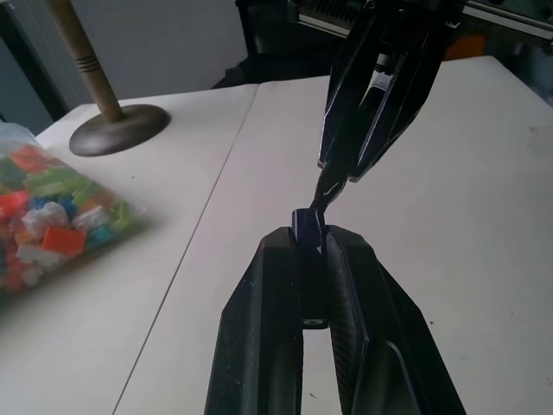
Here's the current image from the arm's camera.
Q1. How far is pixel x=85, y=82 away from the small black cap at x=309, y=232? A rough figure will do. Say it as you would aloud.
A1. Four hundred seventy-seven millimetres.

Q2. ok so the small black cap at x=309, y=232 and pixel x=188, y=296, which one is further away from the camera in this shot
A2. Pixel x=188, y=296.

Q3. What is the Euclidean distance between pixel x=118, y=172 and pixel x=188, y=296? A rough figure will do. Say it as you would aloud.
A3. Two hundred twenty-five millimetres.

